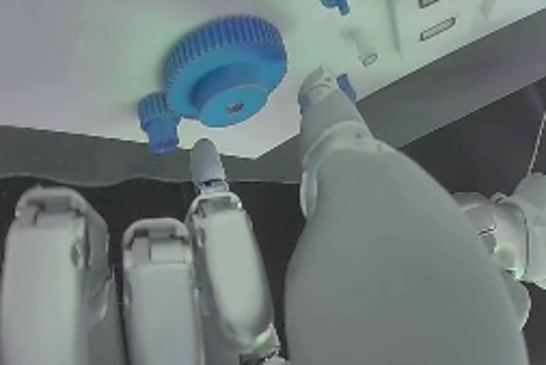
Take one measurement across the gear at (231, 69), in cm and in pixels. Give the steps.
Real size ≈ 5.8 cm
Opposite edges: (167, 102), (284, 43)
Apparent size = √((284 − 167)² + (102 − 43)²) = 131 px
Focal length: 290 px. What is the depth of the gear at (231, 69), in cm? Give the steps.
Depth = focal length × real size ÷ apparent size = 290 × 5.8 ÷ 131 = 12.8 cm
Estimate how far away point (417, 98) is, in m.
0.313
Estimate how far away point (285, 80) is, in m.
0.179
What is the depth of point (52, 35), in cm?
7.6
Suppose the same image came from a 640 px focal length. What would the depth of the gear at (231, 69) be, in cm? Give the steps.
Depth = focal length × real size ÷ apparent size = 640 × 5.8 ÷ 131 = 28.3 cm
